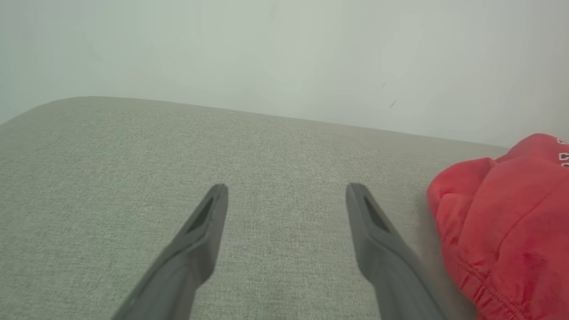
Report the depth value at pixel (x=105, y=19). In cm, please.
53.3 centimetres
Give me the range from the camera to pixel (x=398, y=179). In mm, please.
322 millimetres
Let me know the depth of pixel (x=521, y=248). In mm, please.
170 millimetres
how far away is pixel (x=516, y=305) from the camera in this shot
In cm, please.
15.6 centimetres
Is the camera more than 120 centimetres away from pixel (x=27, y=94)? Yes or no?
no
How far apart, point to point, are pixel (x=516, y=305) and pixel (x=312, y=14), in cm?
52.6 centimetres
